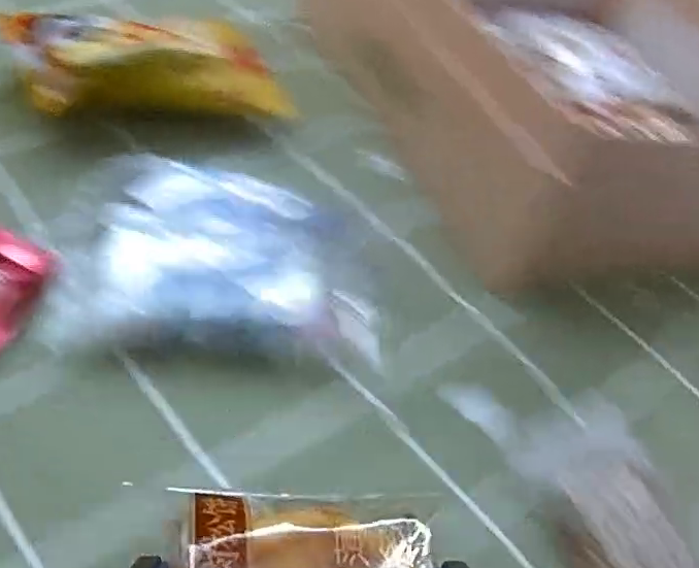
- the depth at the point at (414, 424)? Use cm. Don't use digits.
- twenty-one centimetres
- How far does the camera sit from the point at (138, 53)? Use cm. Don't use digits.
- twenty-five centimetres
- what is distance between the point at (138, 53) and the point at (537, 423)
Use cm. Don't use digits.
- eighteen centimetres
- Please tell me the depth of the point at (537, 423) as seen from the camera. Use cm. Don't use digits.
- twenty-two centimetres
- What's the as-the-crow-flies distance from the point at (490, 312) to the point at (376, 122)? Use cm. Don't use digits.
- ten centimetres
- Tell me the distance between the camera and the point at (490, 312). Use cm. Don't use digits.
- twenty-five centimetres
